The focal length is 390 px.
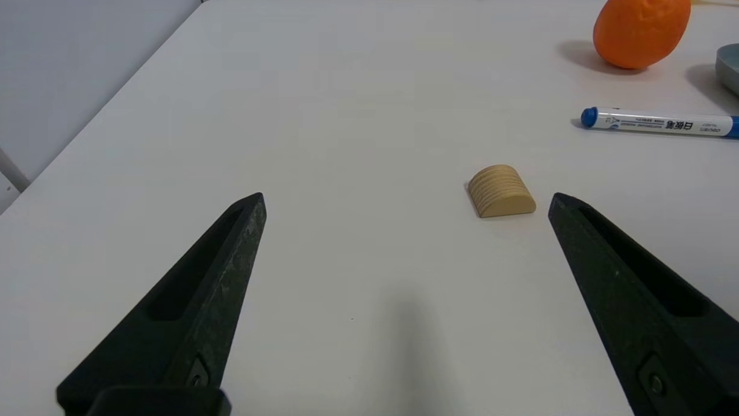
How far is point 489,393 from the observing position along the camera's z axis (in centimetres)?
16.8

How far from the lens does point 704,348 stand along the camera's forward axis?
0.218 feet

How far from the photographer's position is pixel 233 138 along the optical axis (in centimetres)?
31.1

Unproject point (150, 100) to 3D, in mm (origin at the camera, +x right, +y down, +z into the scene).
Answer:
(-200, -98, 358)

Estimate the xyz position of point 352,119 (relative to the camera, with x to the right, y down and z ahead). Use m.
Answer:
(-0.014, -0.074, 0.327)

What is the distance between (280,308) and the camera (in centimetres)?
20.1

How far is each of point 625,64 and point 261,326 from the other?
402 millimetres

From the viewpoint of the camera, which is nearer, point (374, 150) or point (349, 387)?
point (349, 387)

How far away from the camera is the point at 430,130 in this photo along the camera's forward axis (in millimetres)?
312

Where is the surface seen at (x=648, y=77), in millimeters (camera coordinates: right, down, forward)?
(272, -127, 372)

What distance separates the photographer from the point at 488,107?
0.336 metres

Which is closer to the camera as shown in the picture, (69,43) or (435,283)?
(435,283)

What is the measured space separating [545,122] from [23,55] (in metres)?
0.398

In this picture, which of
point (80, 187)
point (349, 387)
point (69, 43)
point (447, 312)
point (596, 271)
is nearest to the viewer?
point (596, 271)

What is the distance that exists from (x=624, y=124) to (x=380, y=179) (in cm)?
20.1

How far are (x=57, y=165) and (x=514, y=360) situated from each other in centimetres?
33.8

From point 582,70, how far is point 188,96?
384mm

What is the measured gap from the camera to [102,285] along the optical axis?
0.214m

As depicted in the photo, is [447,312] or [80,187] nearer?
[447,312]

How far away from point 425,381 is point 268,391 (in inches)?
2.76

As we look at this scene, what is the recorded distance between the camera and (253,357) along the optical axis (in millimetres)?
183

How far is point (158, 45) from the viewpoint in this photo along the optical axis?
0.445 meters

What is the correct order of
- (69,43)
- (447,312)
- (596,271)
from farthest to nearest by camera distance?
(69,43)
(447,312)
(596,271)
